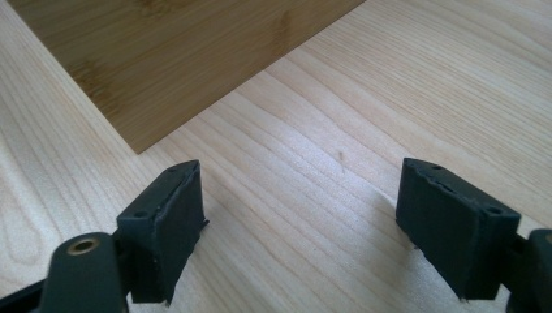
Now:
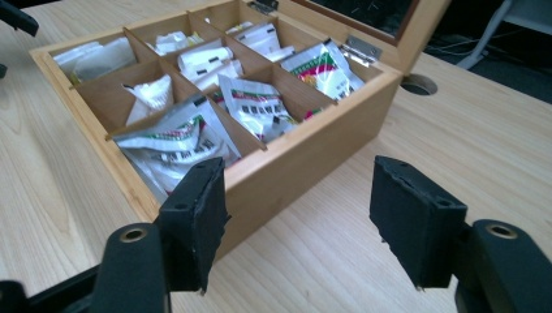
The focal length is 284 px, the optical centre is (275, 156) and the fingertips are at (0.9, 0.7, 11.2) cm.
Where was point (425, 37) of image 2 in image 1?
out of view
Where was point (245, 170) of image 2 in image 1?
out of view
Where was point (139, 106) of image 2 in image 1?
out of view
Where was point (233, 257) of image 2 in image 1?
[215, 111]
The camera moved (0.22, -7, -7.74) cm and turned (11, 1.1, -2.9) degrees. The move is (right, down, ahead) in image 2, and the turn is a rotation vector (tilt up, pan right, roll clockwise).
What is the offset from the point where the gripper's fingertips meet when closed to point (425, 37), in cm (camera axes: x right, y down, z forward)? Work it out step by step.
Match in image 1: out of view, so can't triangulate
Depth ≈ 22.7 cm
Right of the camera = (x - centre x) * depth / focal length = (425 - 275) * 22.7 / 284 = 12.0 cm
Down from the camera = (y - centre y) * depth / focal length = (37 - 156) * 22.7 / 284 = -9.5 cm
From the fingertips = (right, down, depth) - fingertips = (12.0, -9.5, 22.7) - (0.9, 0.7, 11.2) = (11.1, -10.2, 11.5) cm
Would the fingertips close on that exact spot? no
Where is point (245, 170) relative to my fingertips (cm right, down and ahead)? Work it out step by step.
Match in image 1: out of view, so can't triangulate
Depth ≈ 16.5 cm
Right of the camera = (x - centre x) * depth / focal length = (245 - 275) * 16.5 / 284 = -1.7 cm
Down from the camera = (y - centre y) * depth / focal length = (170 - 156) * 16.5 / 284 = 0.8 cm
From the fingertips = (right, down, depth) - fingertips = (-1.7, 0.8, 16.5) - (0.9, 0.7, 11.2) = (-2.6, 0.1, 5.3) cm
Would the fingertips close on that exact spot? no
